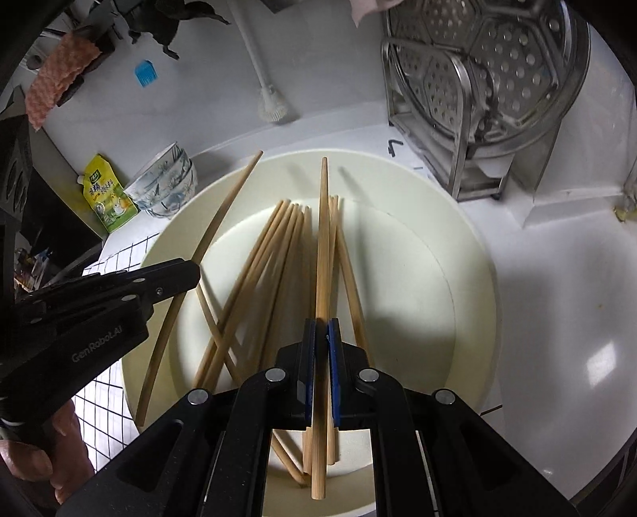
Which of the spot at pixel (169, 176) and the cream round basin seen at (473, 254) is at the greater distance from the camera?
The spot at pixel (169, 176).

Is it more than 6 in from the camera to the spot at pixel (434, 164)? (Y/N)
Y.

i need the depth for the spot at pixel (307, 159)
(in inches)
8.7 in.

